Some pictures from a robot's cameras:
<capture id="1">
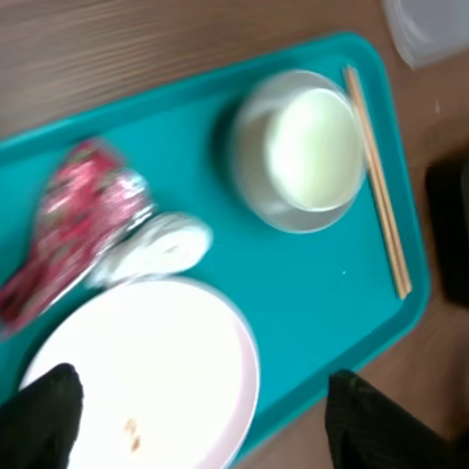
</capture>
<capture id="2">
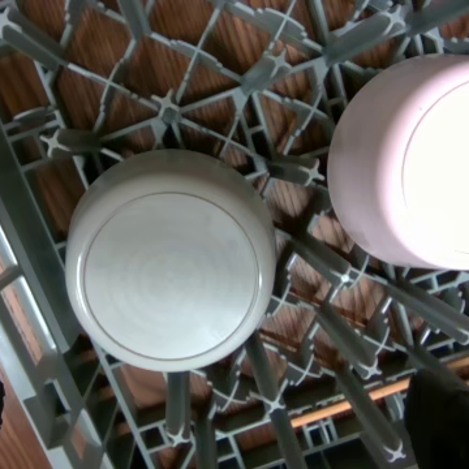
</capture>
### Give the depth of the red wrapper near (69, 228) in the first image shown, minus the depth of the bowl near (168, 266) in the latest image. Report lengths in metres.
0.077

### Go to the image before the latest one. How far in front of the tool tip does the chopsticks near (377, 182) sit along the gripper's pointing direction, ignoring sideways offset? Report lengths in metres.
0.328

